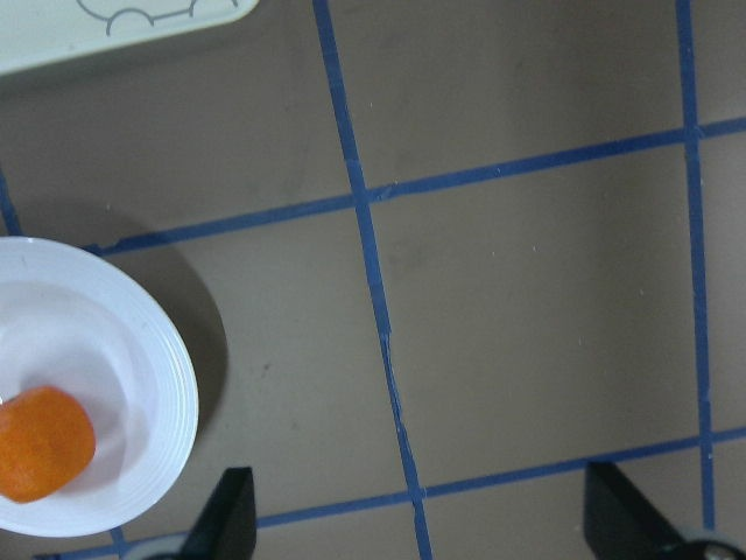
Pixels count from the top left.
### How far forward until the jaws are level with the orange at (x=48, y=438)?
0.201 m

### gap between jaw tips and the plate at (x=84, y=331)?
0.329 m

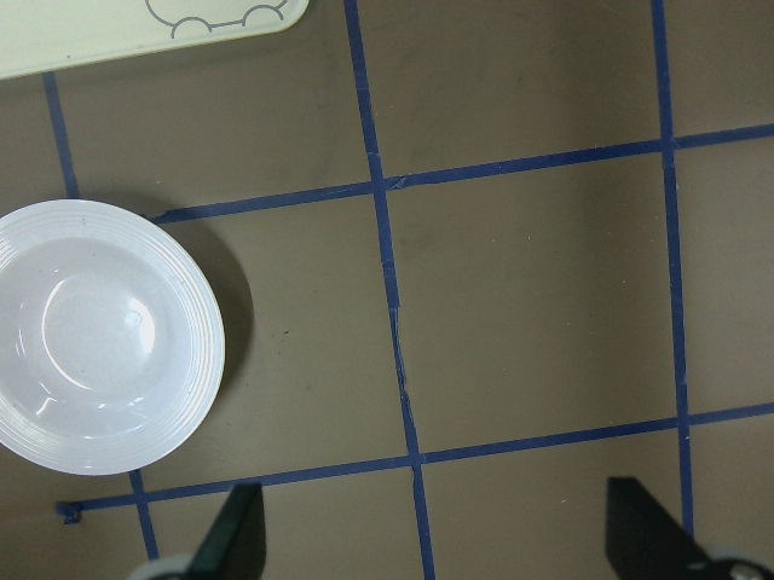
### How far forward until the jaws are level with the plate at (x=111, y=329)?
0.312 m

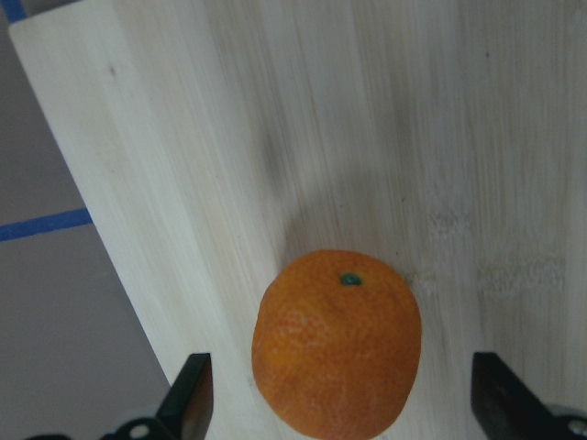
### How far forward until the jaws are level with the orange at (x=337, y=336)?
0.011 m

